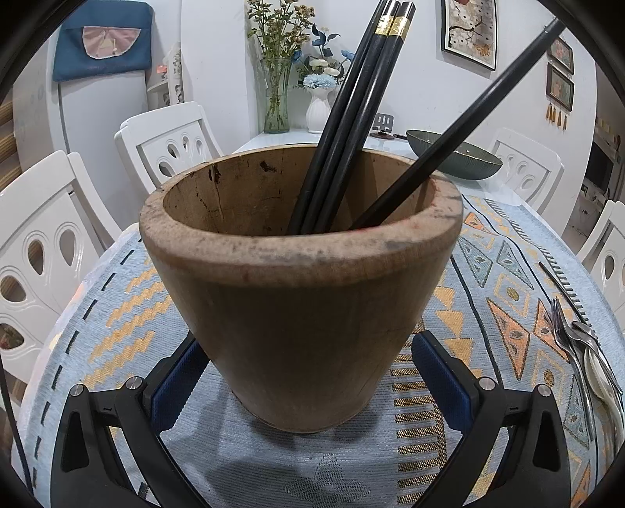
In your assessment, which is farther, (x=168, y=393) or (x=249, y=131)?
(x=249, y=131)

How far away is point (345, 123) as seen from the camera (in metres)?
0.084

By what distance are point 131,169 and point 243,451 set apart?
0.471 metres

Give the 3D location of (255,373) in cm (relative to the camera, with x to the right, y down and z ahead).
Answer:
(-1.5, 3.1, 6.2)

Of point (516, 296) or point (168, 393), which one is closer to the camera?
point (168, 393)

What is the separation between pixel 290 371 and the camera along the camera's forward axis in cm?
5.7

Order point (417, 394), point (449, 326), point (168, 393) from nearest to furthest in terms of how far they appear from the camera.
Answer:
point (168, 393) < point (417, 394) < point (449, 326)

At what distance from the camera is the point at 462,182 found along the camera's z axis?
1.501 feet

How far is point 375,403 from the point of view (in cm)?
11.8

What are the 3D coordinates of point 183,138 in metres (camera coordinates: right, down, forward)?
(-0.326, -0.326, 0.499)

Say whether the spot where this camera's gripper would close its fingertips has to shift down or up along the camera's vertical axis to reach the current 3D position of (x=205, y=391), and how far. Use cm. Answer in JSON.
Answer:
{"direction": "down", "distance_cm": 4.2}

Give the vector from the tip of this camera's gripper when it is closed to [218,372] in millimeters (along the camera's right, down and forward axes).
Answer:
(-57, 33, 3)

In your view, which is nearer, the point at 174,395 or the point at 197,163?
the point at 174,395

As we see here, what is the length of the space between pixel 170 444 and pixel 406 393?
142 millimetres

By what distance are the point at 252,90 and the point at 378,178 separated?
0.815 m

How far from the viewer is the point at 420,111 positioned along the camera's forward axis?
74.7cm

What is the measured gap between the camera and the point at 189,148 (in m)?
0.520

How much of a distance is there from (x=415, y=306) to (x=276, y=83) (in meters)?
0.906

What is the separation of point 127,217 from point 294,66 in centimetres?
88.3

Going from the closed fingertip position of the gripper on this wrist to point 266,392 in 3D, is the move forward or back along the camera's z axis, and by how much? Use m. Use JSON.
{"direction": "back", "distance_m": 0.060}

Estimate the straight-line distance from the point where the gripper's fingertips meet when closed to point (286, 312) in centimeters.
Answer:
9.2

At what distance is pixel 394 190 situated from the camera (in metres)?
0.077

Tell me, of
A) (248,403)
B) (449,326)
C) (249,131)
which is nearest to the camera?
(248,403)

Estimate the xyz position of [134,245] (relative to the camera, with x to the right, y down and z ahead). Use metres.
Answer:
(-0.218, -0.024, 0.243)

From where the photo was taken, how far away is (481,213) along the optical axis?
1.092ft

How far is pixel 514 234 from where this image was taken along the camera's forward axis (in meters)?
0.284

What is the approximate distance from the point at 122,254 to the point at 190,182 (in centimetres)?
23.4
